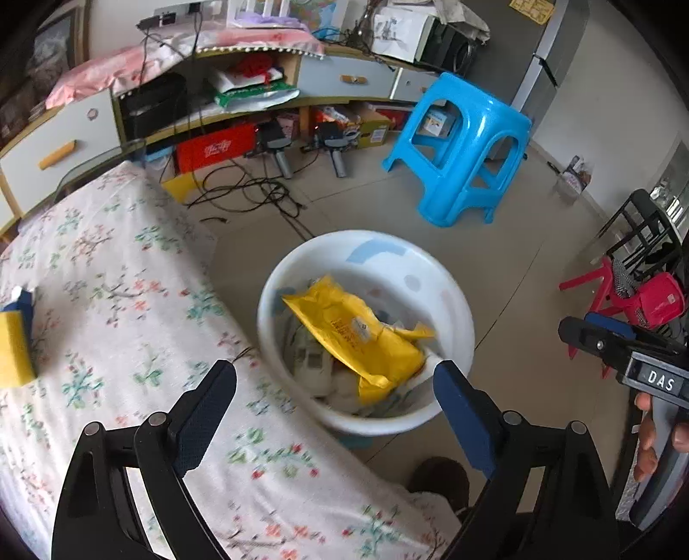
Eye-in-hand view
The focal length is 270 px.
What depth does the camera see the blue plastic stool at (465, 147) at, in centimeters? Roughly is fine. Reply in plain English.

Seen from the camera, the blue plastic stool at (465, 147) lies at a depth of 64 cm.

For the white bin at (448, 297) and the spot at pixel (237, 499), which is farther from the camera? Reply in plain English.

Of the white bin at (448, 297) and the spot at pixel (237, 499), the one with the larger depth is the white bin at (448, 297).

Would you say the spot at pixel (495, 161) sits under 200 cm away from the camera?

yep

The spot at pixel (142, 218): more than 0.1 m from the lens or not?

yep

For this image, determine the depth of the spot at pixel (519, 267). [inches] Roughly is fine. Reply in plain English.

In camera coordinates, the spot at pixel (519, 267) has a depth of 32 in.

